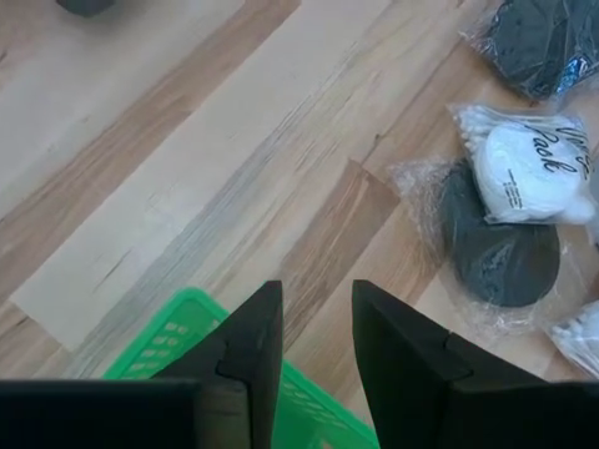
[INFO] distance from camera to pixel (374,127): 26 cm.
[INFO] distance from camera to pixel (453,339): 7 cm.
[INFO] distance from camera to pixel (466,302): 24 cm.
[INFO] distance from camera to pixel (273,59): 26 cm.
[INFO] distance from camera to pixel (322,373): 22 cm.
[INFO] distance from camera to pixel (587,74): 28 cm.
